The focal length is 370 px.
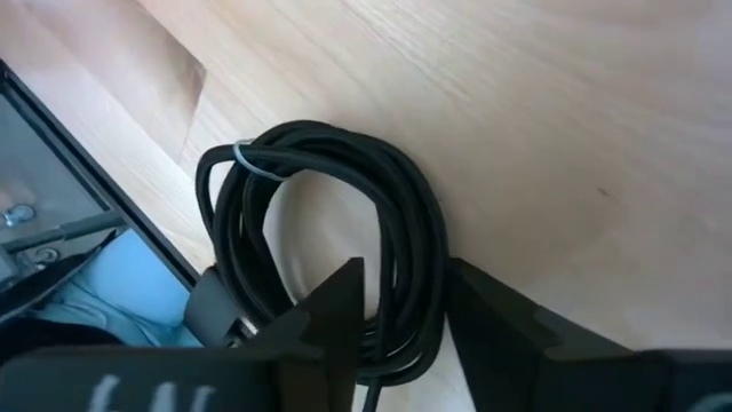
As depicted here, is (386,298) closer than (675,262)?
No

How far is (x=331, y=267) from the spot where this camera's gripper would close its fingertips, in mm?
29

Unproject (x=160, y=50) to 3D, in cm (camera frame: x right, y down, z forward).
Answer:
(-7.7, -5.9, 13.6)

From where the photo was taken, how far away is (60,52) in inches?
6.65

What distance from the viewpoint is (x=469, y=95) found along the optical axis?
89 millimetres

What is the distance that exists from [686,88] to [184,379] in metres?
0.094

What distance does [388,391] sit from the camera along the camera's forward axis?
13.7 centimetres

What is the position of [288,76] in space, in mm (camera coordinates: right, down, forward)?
(-24, -40, 113)

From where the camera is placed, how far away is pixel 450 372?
11.9 centimetres

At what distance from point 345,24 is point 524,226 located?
0.231ft

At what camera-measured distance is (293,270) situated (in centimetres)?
13.7

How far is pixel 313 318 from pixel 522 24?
0.245 feet

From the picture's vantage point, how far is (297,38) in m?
0.107

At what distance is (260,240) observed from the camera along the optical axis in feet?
0.412

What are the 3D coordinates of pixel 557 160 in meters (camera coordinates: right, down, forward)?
(0.044, -0.011, 0.084)

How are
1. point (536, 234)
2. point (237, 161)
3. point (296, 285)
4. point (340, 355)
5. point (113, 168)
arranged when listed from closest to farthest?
point (340, 355), point (536, 234), point (237, 161), point (296, 285), point (113, 168)

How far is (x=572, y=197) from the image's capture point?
0.086 m

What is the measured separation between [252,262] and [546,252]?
9.2 cm

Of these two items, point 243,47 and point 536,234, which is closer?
point 536,234

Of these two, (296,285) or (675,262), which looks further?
(296,285)

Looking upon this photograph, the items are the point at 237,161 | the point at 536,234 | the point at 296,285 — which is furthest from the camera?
the point at 296,285

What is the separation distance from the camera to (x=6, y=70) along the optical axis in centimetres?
19.7

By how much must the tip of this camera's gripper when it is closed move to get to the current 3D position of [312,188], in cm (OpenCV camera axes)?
(-2.8, -2.5, 1.0)

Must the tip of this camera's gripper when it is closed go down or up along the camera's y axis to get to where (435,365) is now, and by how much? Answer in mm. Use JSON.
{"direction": "down", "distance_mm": 33}

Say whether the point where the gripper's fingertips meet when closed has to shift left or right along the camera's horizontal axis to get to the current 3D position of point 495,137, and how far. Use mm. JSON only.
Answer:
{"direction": "right", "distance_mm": 21}

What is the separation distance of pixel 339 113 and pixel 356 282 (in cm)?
5.0

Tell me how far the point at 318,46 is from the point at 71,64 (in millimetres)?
139
